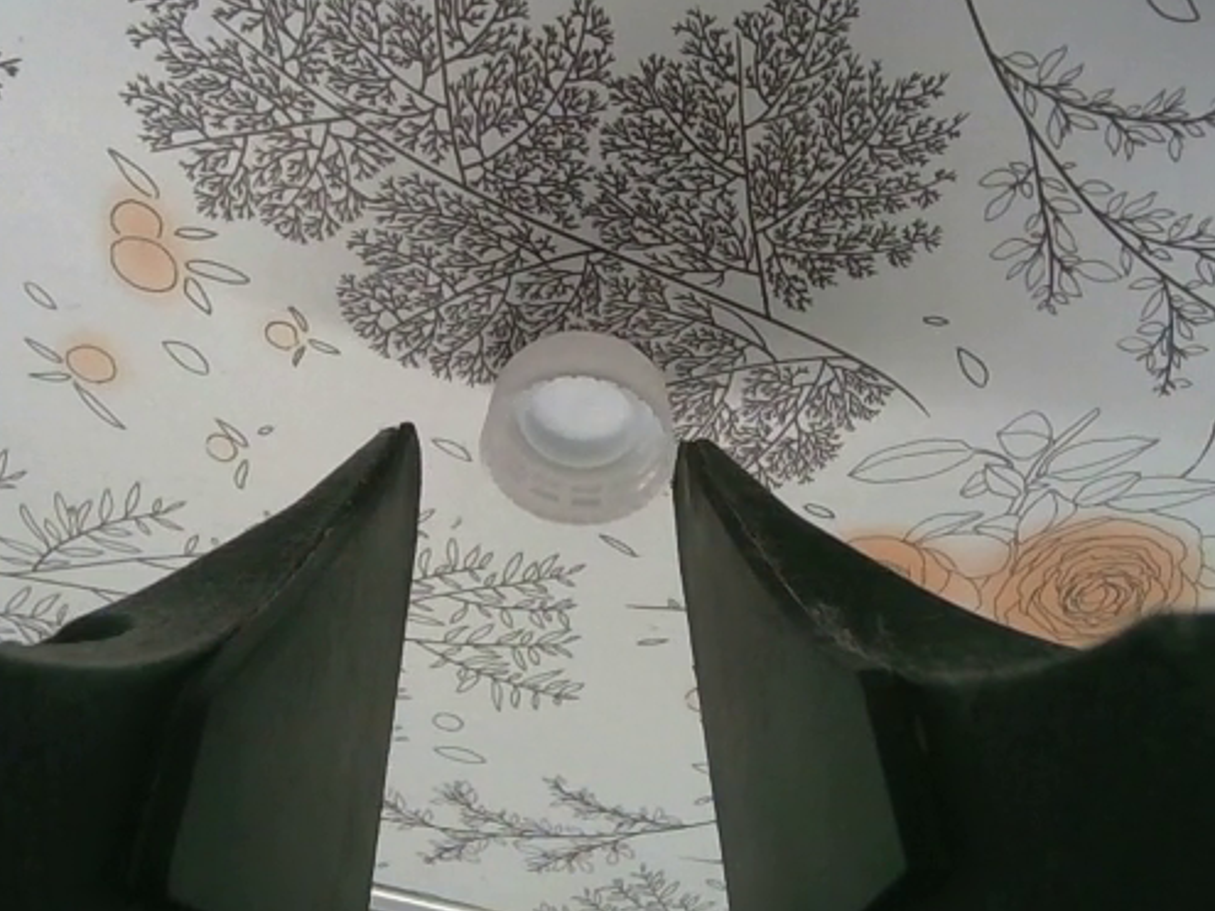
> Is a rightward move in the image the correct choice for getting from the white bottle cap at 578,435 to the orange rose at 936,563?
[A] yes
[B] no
A
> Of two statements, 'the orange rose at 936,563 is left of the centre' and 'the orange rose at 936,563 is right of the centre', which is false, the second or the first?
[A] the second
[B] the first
B
